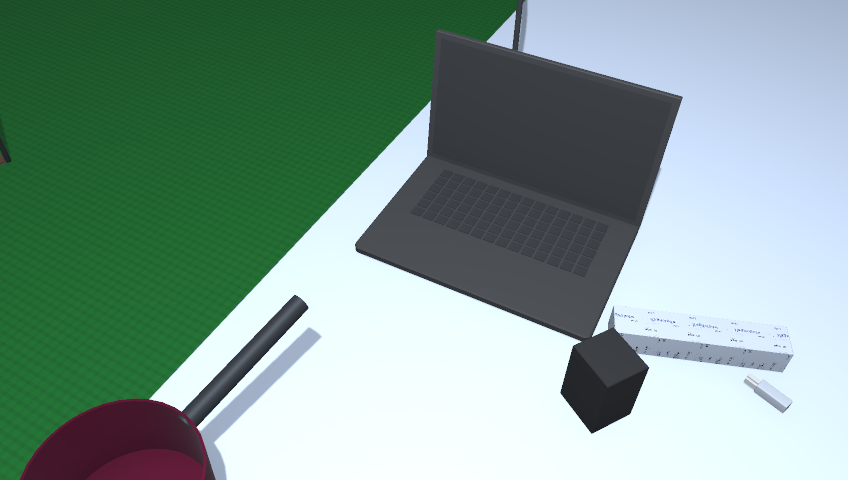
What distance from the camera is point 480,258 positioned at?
1.004m

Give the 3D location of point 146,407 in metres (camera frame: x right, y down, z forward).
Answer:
(-0.282, 0.170, 0.748)

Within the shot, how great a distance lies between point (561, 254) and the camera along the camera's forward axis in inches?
39.81

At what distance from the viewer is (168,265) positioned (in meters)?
2.091

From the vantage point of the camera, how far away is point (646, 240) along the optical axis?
105.2cm

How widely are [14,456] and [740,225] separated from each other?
1598mm

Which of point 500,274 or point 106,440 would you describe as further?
point 500,274

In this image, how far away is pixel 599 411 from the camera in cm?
79.8

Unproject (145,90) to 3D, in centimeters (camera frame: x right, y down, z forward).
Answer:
(-102.1, -54.8, 269.7)

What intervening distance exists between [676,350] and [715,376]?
2.17 inches

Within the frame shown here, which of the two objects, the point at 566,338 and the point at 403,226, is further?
the point at 403,226

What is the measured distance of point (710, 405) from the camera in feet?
2.826

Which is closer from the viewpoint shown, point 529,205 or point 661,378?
point 661,378

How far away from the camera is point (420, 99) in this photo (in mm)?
2692

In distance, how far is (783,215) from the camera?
3.592 feet

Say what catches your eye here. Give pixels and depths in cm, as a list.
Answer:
- plug (769,393): 85.8 cm
- laptop (526,183): 110.1 cm

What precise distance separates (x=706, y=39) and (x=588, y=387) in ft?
3.067

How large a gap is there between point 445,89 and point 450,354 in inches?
15.62
